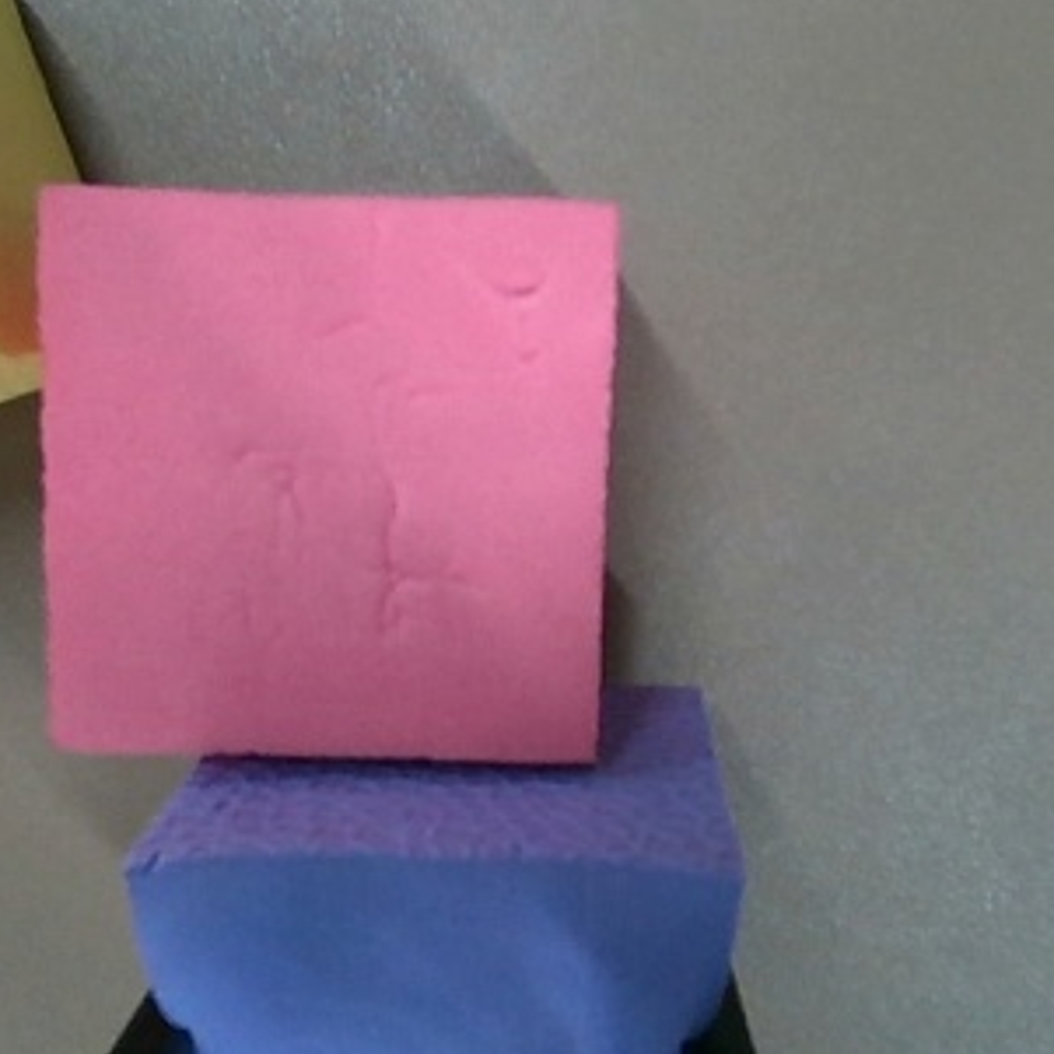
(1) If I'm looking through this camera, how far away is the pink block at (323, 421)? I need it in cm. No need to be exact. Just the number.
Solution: 14
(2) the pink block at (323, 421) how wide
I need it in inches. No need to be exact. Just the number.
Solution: 2
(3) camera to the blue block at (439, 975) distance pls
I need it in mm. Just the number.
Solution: 132
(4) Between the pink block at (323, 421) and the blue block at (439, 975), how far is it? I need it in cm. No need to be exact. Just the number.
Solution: 6
